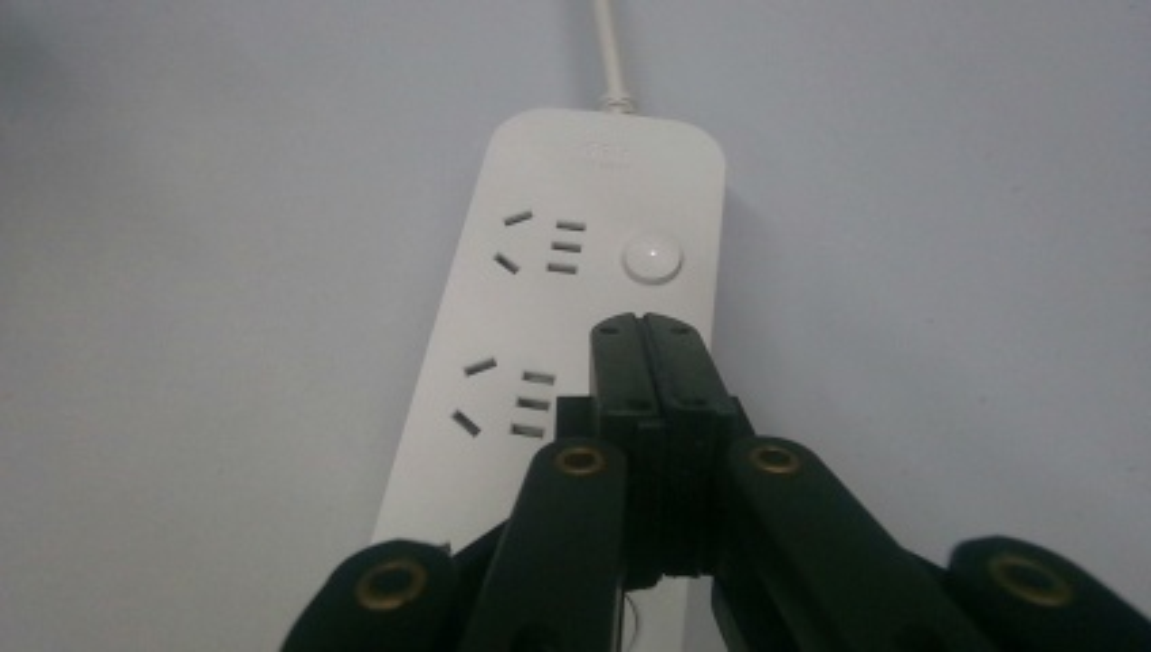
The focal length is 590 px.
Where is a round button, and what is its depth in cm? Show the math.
Location: (652, 254)
Edges: (625, 259), (680, 259)
Size in pixels = 680 − 625 = 55 px
Physical size ≈ 1.3 cm
Depth = focal length × physical size / size in pixels = 590 × 1.3 / 55 = 13.9 cm
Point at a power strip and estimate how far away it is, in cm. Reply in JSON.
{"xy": [590, 240], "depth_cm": 15.1}
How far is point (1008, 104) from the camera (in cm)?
20.4
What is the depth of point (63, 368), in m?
0.176
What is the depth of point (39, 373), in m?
0.176
